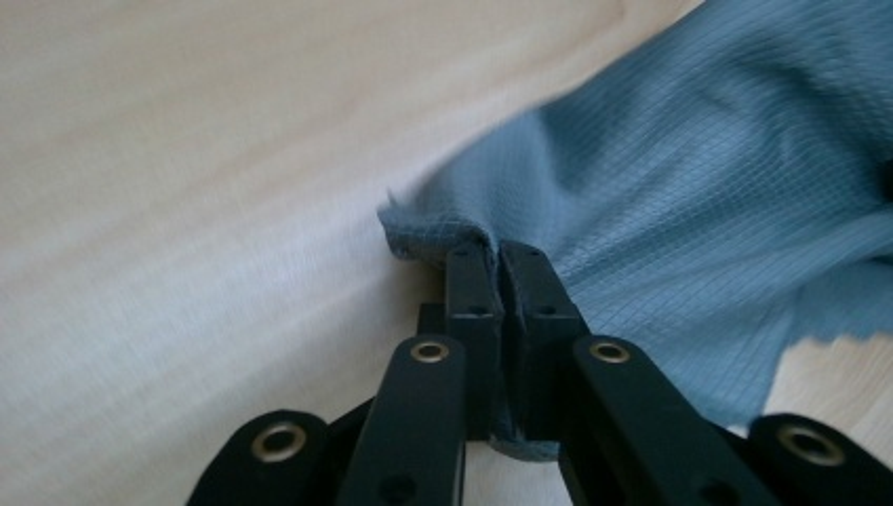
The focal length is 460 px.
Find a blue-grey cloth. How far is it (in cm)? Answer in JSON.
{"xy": [675, 180], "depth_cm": 16.6}
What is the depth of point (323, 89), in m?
0.175
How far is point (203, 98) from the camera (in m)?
0.167
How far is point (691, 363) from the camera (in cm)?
14.6
